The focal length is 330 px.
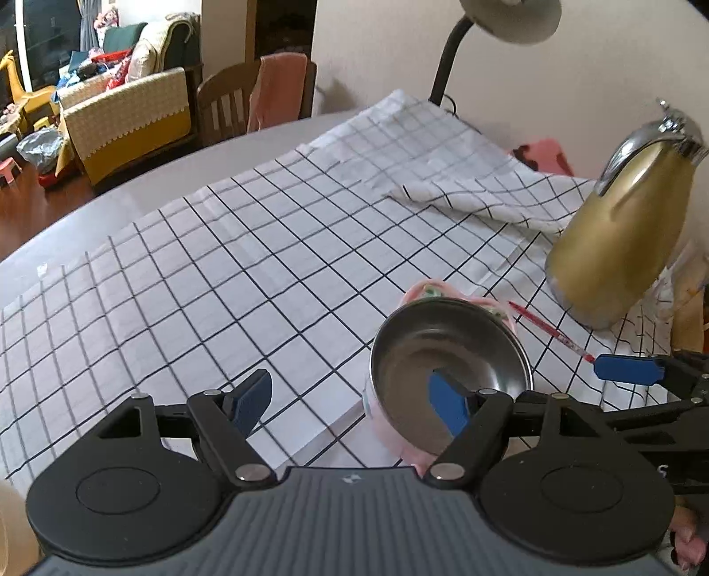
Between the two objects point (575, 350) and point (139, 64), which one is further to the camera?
point (139, 64)

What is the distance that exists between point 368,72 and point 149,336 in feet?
3.096

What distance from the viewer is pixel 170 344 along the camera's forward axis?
0.891ft

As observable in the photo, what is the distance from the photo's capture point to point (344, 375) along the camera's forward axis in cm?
27.9

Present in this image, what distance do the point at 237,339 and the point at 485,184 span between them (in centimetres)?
42.6

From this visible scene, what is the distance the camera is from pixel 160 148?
1.539 m

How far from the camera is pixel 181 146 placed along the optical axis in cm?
165.6

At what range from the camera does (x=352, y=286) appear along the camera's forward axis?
341 millimetres

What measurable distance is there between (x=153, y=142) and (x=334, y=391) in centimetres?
187.3

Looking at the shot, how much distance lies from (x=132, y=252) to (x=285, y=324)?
0.704 ft

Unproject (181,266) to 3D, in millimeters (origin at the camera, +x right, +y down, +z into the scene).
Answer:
(-184, -31, 328)

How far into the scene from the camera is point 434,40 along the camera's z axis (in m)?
0.641

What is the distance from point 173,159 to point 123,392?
190.1 centimetres

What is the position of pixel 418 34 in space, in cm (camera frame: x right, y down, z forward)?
(17.6, -68.2, 66.0)

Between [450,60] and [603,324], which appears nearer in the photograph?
[603,324]

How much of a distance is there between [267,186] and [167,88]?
61.38 inches

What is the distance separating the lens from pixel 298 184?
440 mm

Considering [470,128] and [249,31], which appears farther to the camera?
[249,31]

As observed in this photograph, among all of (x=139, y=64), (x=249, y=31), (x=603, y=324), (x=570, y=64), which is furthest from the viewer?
(x=249, y=31)

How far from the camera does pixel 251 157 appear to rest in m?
0.474

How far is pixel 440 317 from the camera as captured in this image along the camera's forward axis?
252 mm

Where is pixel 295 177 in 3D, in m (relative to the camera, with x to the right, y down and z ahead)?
(-0.079, -0.168, 0.451)

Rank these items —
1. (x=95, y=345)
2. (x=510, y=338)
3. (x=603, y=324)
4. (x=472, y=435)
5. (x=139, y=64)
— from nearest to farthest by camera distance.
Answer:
(x=472, y=435) → (x=510, y=338) → (x=95, y=345) → (x=603, y=324) → (x=139, y=64)
